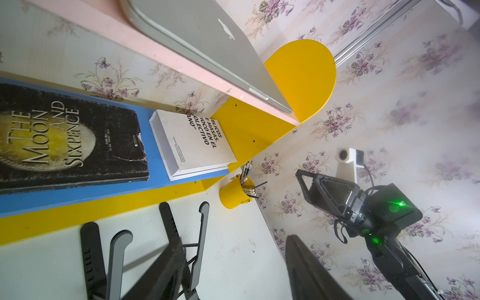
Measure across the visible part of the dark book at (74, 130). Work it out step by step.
True size ≈ 14.8 cm
Edges: (74, 97), (74, 187)
Size in pixels = 187 - 97 = 90 px
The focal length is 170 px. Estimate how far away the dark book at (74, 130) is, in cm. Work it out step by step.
Distance from the camera = focal length * true size / size in pixels = 170 * 14.8 / 90 = 28.0 cm
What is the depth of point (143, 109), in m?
0.42
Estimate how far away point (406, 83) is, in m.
0.63
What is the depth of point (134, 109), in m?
0.40
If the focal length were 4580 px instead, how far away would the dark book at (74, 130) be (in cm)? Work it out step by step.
Distance from the camera = focal length * true size / size in pixels = 4580 * 14.8 / 90 = 753.2 cm
